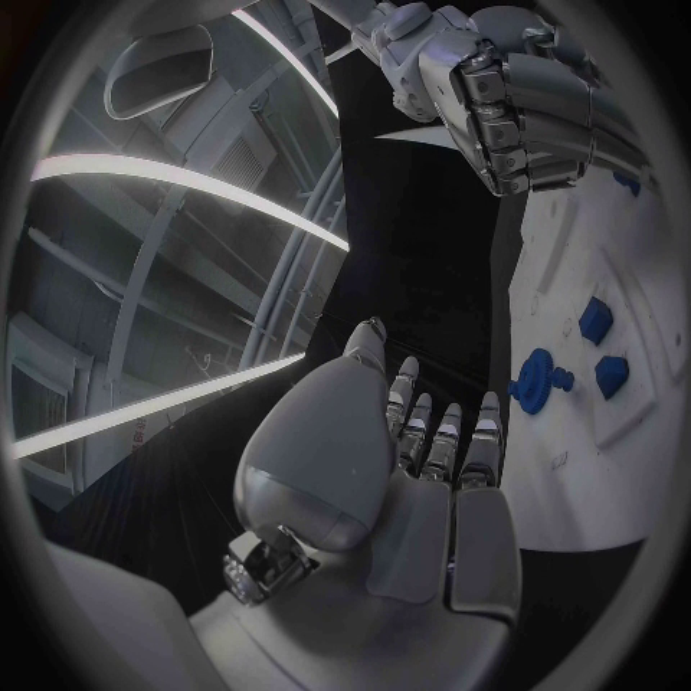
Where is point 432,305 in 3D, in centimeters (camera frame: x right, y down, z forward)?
(59.7, -23.3, 127.4)

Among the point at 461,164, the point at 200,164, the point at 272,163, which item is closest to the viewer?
the point at 461,164

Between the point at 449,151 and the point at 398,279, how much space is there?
83.9cm

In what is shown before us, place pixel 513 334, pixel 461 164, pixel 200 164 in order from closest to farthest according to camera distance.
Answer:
1. pixel 513 334
2. pixel 461 164
3. pixel 200 164

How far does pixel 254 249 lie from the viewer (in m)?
2.079

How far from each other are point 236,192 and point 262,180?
1.150m

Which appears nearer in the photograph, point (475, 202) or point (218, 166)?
point (475, 202)

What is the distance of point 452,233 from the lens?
3.825ft

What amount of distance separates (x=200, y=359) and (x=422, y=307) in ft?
7.665

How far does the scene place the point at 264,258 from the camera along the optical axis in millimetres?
2209

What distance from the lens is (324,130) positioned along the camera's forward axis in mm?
2032

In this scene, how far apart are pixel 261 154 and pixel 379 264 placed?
1.901 meters

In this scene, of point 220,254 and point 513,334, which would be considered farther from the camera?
point 220,254

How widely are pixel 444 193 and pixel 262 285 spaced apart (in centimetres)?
212.1

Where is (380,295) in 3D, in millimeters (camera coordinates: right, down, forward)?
(251, -313, 1436)

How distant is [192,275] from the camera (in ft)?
5.189

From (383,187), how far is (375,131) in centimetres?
34.1

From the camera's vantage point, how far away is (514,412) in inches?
7.17

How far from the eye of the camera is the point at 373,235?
154.0 centimetres

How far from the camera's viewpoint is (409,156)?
101.1 centimetres

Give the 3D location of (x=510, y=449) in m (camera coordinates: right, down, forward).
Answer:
(0.191, 0.097, 0.167)

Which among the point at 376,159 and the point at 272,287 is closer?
the point at 376,159

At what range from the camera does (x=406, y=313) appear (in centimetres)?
134.7
